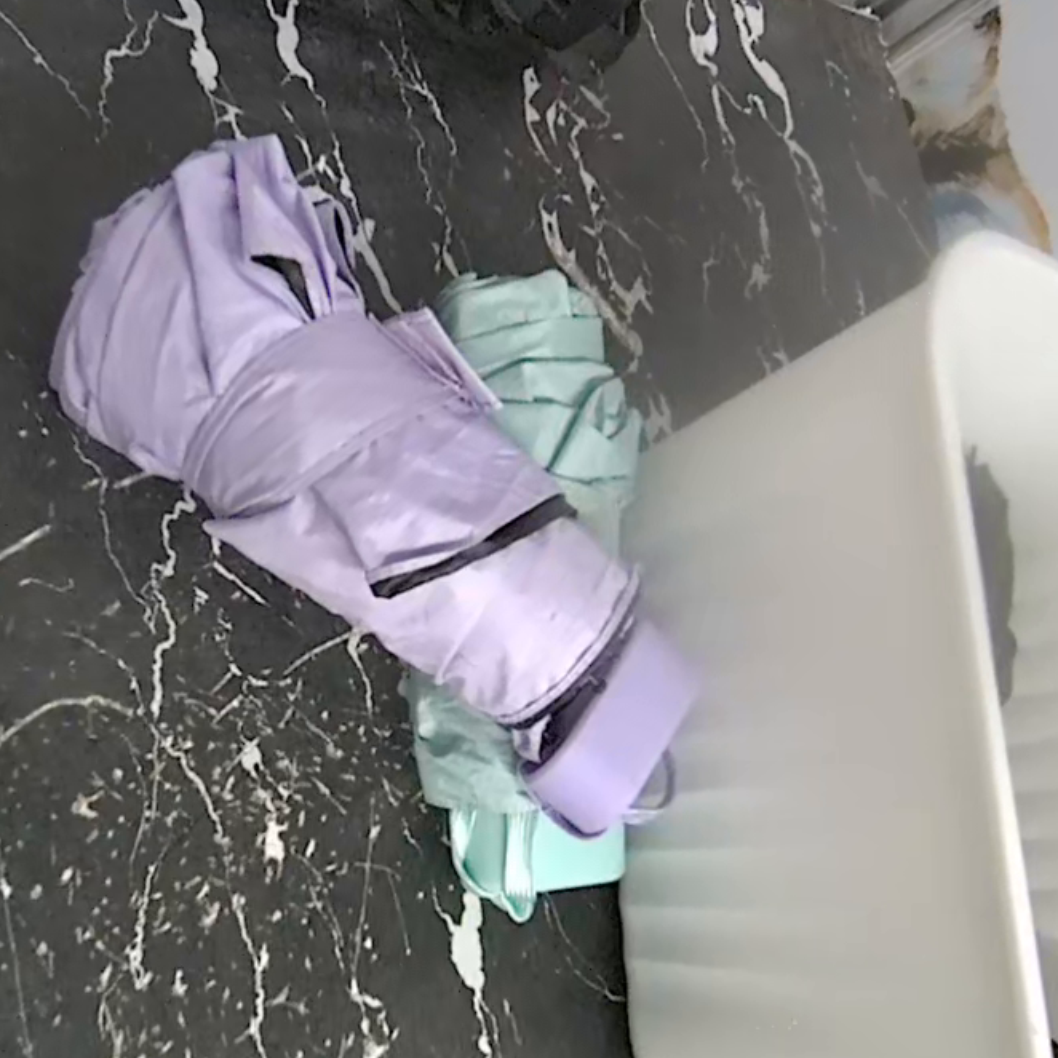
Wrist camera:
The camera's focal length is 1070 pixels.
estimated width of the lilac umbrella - 0.064 m.
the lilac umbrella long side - 0.180 m.
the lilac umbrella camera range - 0.239 m.
